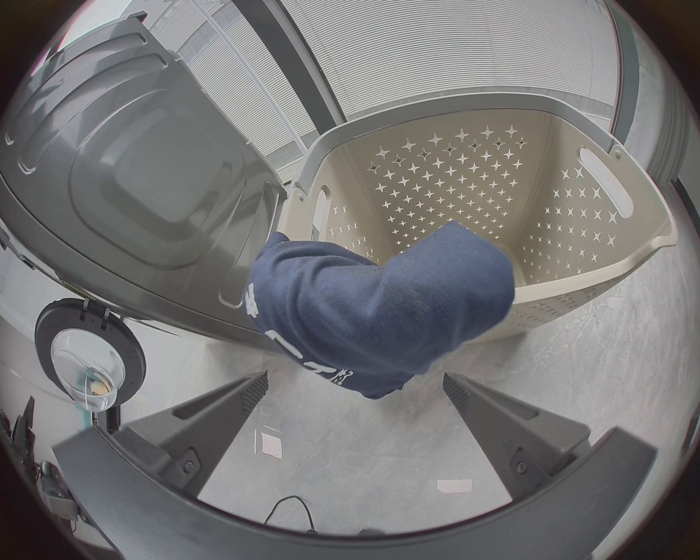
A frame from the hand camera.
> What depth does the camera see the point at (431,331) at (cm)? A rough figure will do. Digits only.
9
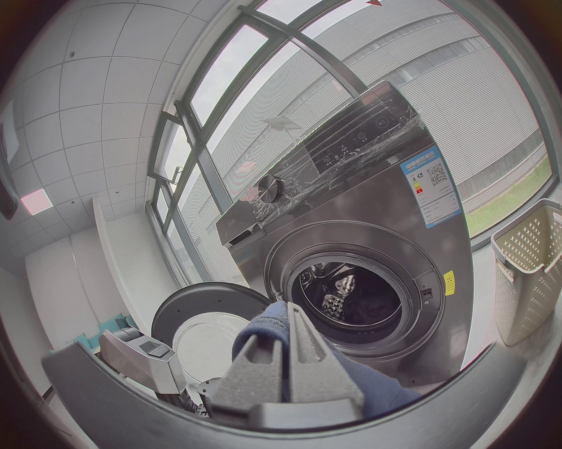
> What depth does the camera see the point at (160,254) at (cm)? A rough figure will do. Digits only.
308
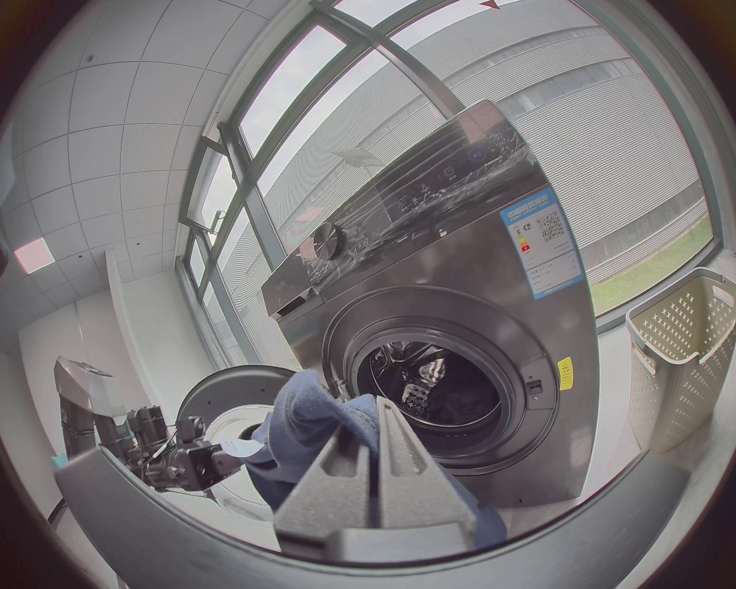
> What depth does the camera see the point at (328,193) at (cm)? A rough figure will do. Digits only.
120
